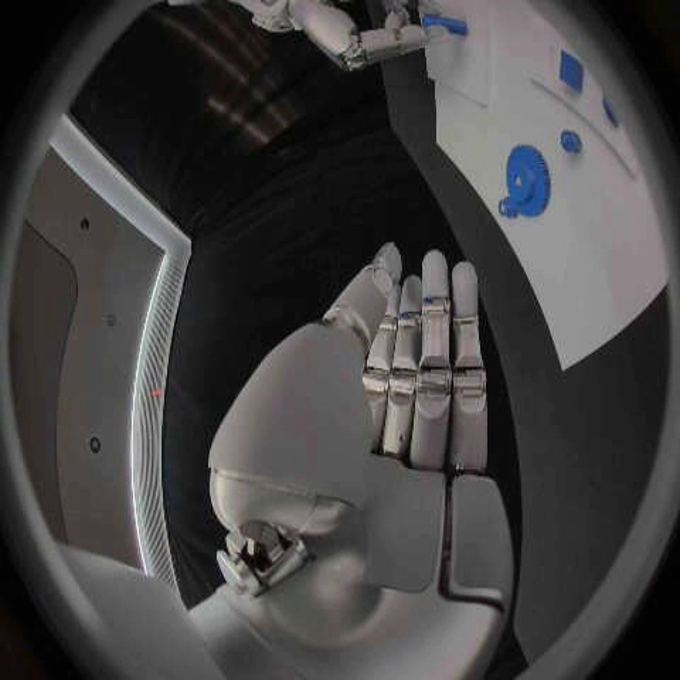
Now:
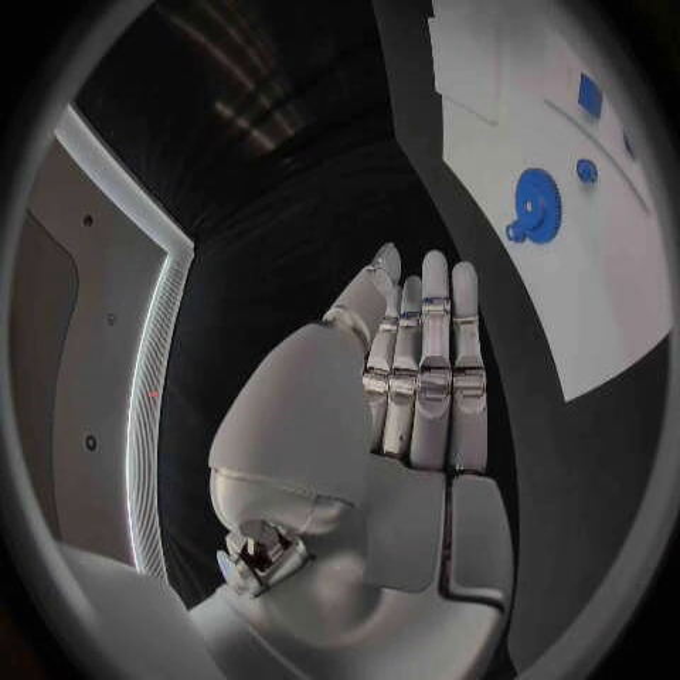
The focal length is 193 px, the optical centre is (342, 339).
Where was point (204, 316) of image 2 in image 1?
[204, 312]
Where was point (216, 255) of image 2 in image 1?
[213, 251]
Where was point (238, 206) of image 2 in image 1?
[234, 201]
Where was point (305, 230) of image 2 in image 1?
[302, 221]
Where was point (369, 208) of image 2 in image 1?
[365, 197]
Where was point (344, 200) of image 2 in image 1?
[341, 189]
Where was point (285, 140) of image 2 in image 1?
[279, 133]
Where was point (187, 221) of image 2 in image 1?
[184, 219]
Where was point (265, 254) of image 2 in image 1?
[263, 247]
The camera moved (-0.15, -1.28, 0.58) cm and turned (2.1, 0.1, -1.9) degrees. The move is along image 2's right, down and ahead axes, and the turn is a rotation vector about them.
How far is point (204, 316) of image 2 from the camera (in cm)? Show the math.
Same point in image 1: (204, 312)
Lens distortion: too large to triangulate
Estimated depth: about 105.5 cm
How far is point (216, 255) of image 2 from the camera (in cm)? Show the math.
Same point in image 1: (213, 251)
Lens distortion: too large to triangulate
Estimated depth: about 120.6 cm
